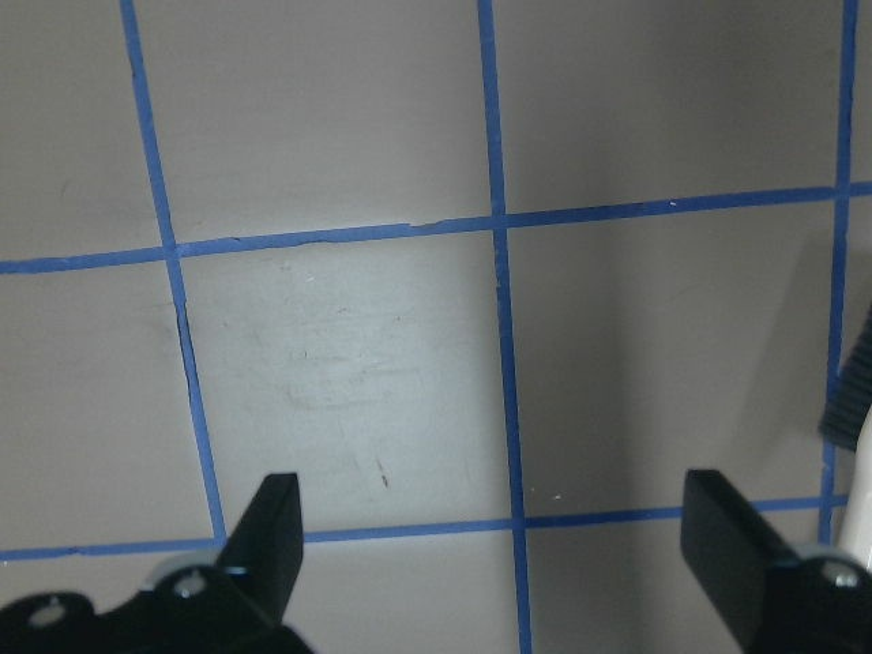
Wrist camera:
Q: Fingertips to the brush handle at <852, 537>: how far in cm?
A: About 41.0 cm.
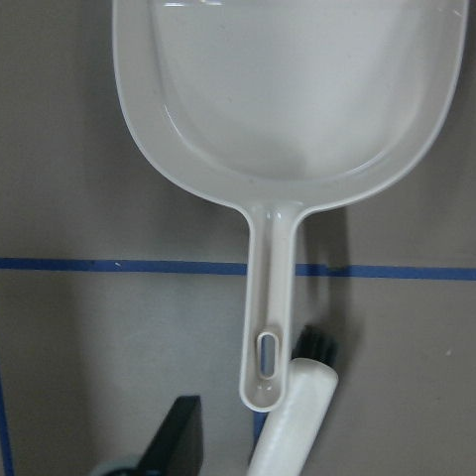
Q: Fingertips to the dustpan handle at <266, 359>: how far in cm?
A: About 16.1 cm.
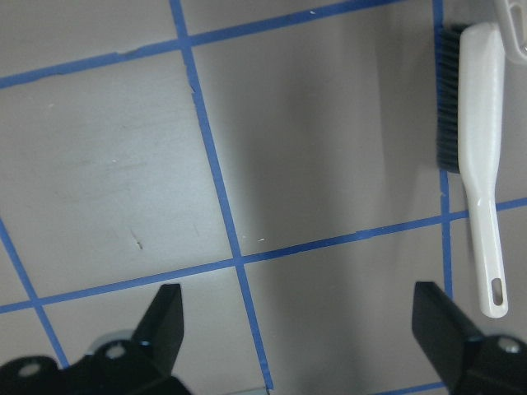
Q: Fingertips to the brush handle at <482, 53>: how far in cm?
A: About 29.1 cm.
